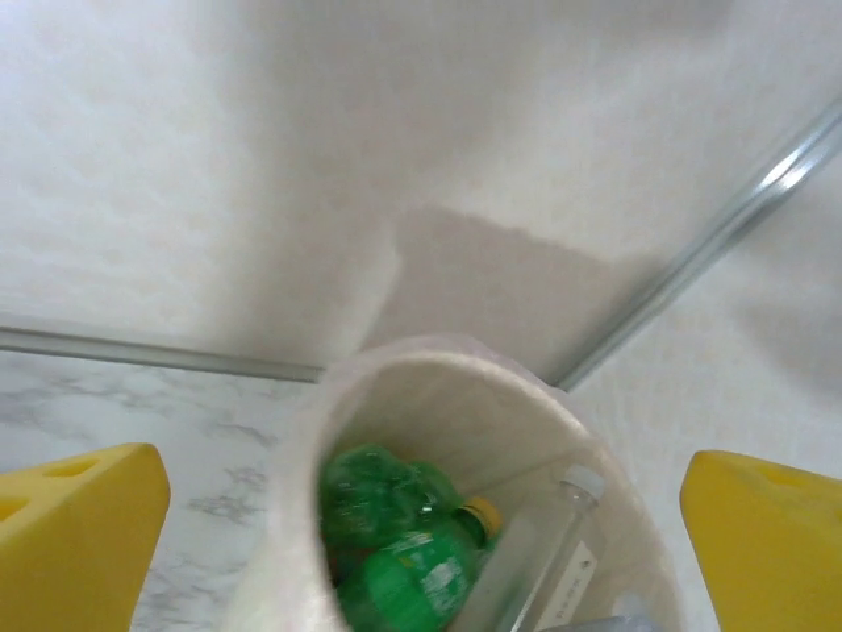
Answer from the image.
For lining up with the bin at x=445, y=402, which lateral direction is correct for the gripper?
right
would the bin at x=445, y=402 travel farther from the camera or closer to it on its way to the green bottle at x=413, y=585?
closer
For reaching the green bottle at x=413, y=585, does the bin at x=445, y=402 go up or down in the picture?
down
